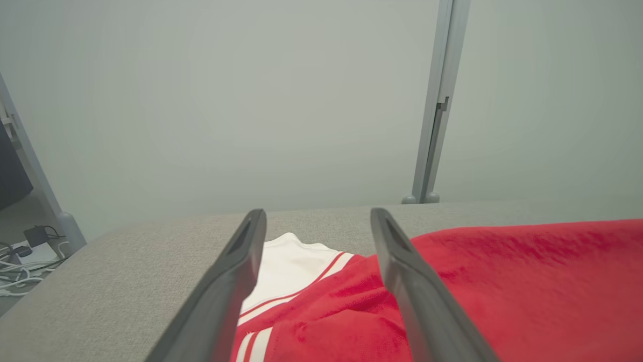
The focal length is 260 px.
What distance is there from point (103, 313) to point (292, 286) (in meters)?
0.188

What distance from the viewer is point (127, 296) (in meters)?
0.263

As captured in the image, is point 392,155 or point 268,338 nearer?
point 268,338

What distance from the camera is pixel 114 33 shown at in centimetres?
55.3

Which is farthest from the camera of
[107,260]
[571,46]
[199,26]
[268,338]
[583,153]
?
[583,153]

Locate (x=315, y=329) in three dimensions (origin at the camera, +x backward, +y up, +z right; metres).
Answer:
(-0.164, -0.096, -0.004)

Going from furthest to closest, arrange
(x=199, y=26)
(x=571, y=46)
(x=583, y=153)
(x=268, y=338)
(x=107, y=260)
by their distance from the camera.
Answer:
(x=583, y=153) > (x=571, y=46) > (x=199, y=26) > (x=107, y=260) > (x=268, y=338)

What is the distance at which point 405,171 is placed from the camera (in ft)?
2.364

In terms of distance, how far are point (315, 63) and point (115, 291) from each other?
55.1 centimetres

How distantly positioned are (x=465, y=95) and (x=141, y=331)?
76.4 cm

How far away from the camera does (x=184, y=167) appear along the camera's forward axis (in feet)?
2.211

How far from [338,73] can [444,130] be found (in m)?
0.315

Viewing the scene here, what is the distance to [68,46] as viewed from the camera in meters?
0.553

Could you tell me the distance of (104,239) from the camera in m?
0.383

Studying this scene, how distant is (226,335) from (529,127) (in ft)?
2.902

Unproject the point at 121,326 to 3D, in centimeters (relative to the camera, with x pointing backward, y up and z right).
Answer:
(-22.9, -13.3, -18.4)

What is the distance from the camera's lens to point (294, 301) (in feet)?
0.700

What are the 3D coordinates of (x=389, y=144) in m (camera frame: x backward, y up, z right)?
(-0.688, 0.095, 0.177)

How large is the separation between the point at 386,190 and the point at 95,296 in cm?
64.2

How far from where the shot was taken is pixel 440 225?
1.186 ft

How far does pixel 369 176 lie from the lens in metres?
0.718

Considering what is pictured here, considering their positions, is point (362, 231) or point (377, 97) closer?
point (362, 231)
